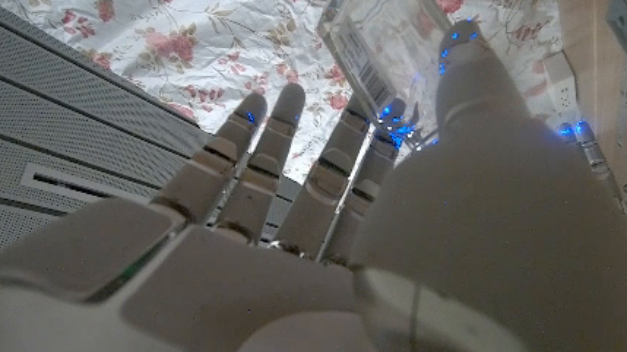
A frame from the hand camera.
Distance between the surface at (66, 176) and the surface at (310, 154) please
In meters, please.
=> 0.97
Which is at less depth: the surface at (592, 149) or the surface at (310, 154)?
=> surface at (592, 149)
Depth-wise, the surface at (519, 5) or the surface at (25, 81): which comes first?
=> surface at (519, 5)
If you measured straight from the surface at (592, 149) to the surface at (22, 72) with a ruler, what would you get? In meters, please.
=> 1.71
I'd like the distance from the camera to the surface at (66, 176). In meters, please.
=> 1.28
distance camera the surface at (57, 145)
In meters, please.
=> 1.28
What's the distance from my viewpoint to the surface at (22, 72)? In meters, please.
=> 1.26
